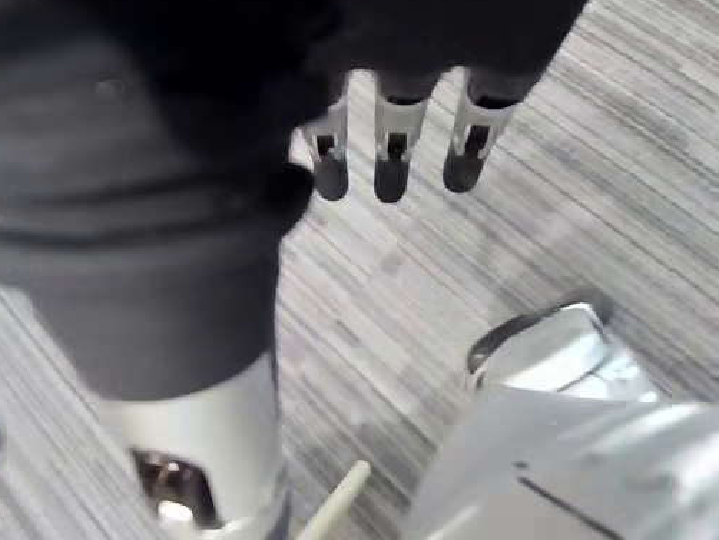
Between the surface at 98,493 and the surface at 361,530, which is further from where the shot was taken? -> surface at 98,493
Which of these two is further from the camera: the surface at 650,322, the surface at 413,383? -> surface at 413,383
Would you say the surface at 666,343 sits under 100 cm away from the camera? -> Yes.
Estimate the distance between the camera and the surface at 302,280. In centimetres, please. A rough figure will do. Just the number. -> 66
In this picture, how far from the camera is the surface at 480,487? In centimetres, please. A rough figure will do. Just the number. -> 19
